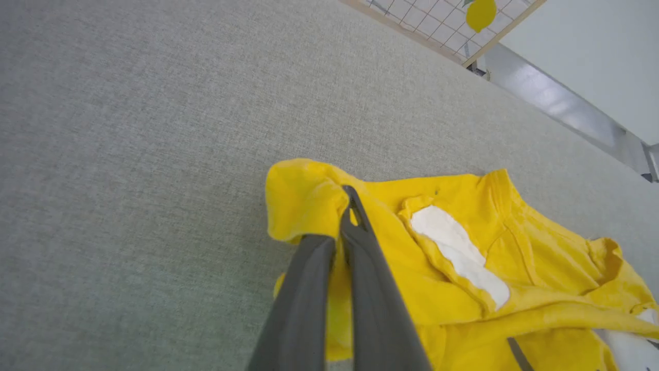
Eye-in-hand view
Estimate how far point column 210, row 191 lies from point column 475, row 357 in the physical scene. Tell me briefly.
Straight-line distance, point column 475, row 357 to point column 210, row 191: 174 millimeters.
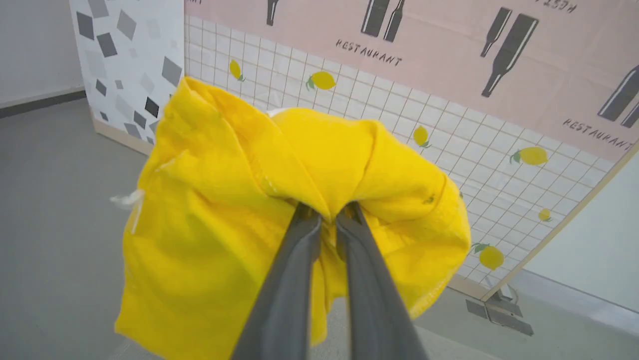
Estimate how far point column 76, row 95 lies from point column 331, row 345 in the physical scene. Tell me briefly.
Straight-line distance, point column 331, row 345 to point column 76, row 95: 1760 millimeters.
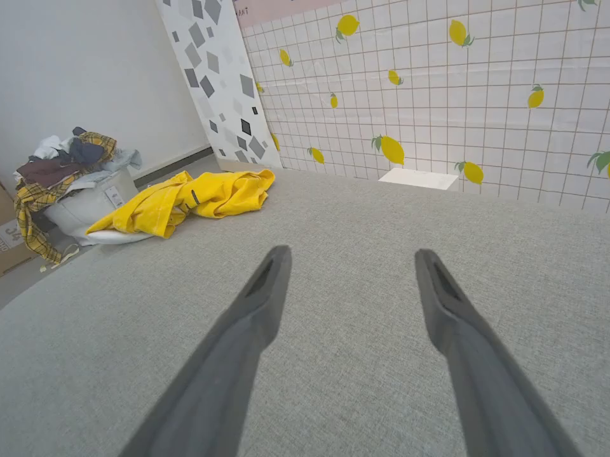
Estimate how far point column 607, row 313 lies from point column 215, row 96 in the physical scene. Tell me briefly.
Straight-line distance, point column 215, row 96 to point column 607, row 313: 1517 millimeters.
